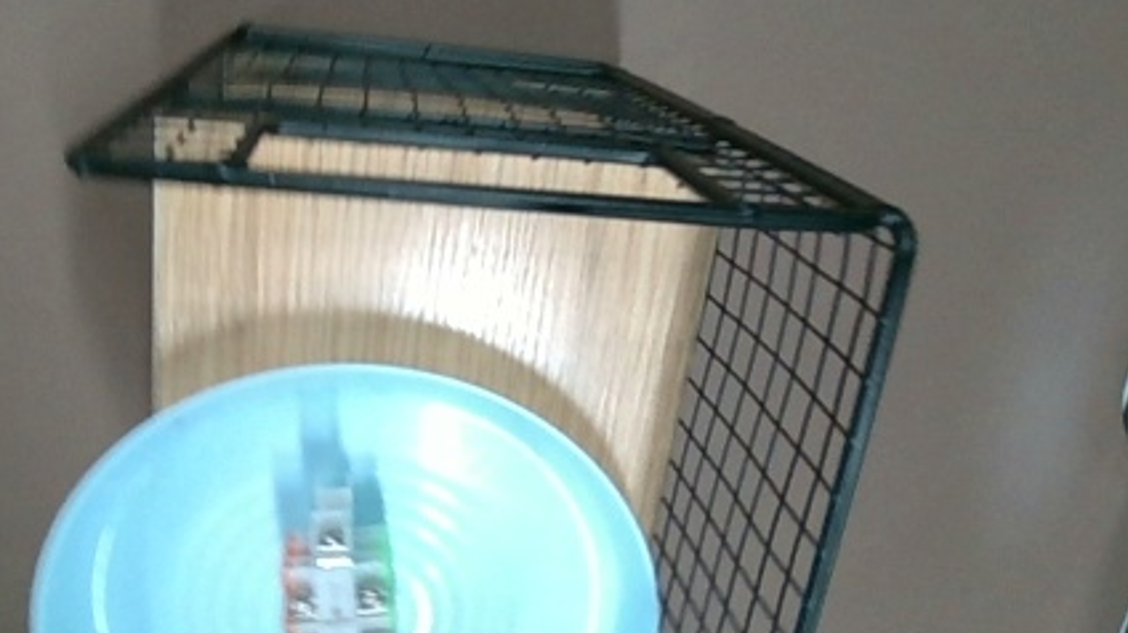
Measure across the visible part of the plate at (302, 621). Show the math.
Real size ≈ 18.3 cm
Endpoints: (33, 621), (655, 621)
Size in pixels = 655 − 33 = 622 px
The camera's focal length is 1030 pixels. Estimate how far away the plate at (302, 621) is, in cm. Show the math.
Depth = focal length × real size / size in pixels = 1030 × 18.3 / 622 = 30.3 cm
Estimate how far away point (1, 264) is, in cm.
43.3
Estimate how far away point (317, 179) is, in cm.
18.5
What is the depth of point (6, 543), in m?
0.48
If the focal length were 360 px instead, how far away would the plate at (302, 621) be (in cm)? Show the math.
Depth = focal length × real size / size in pixels = 360 × 18.3 / 622 = 10.6 cm
